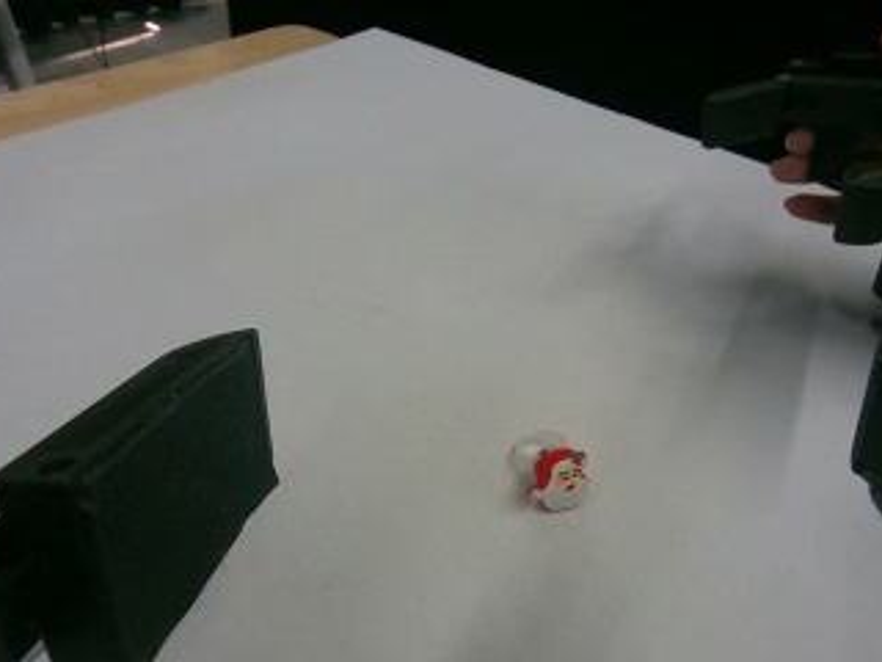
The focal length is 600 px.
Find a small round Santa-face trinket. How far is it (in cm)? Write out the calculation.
Location: (547, 462)
Endpoints: (525, 483), (585, 456)
Apparent size = √((585 − 525)² + (483 − 456)²) = 66 px
Actual size ≈ 2.3 cm
Depth = focal length × actual size / apparent size = 600 × 2.3 / 66 = 20.9 cm
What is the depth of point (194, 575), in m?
0.069
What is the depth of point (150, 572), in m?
0.063
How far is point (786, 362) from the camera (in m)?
0.303
